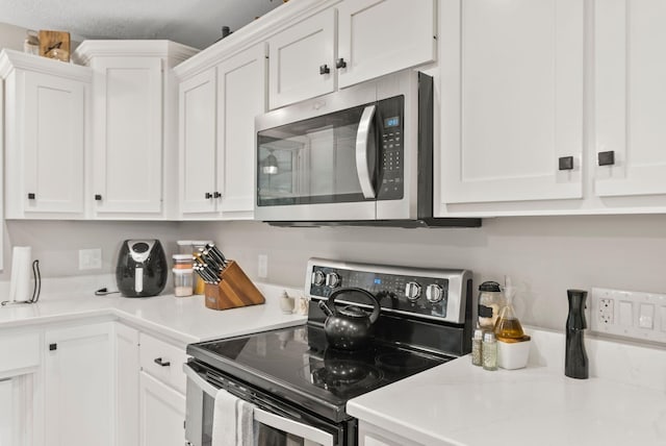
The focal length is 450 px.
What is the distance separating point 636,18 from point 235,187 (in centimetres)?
163

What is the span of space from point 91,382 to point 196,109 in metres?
1.47

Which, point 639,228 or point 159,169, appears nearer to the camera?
point 639,228

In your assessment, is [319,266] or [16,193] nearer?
[319,266]

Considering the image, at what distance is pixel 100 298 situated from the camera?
8.44 feet

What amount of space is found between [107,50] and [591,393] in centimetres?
272

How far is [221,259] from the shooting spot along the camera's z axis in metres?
2.23

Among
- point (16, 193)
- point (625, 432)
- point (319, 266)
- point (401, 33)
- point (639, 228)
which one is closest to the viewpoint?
point (625, 432)

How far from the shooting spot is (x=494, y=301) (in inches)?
53.2

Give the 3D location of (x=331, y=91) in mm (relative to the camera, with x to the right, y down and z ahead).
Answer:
(-6, -480, 1631)

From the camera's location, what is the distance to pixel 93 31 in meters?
2.65

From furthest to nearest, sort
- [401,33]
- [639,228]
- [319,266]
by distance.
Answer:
[319,266]
[401,33]
[639,228]

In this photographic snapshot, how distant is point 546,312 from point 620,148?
58 cm

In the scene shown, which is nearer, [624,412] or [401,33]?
[624,412]

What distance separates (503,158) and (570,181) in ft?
0.60

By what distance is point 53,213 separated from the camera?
2404 mm

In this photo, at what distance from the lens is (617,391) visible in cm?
112

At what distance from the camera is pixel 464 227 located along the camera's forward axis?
1.53 m

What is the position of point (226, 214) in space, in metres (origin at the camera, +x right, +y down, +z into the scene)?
(-0.52, -0.04, 2.18)

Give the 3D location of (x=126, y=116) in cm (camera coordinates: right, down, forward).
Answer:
(-117, -60, 253)

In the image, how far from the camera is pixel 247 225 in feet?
8.39

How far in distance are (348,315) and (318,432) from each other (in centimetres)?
46

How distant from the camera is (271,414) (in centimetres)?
117
